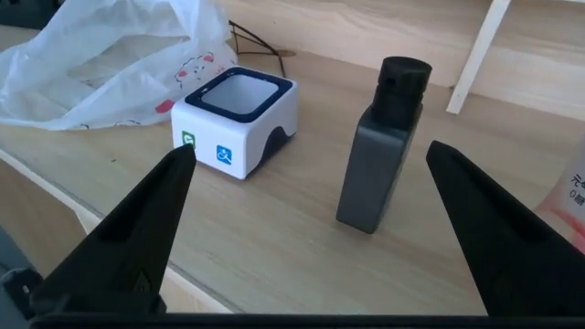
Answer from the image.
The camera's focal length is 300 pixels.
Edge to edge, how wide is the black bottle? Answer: 36mm.
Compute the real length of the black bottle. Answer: 138mm.
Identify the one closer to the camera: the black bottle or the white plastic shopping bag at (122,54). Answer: The black bottle.
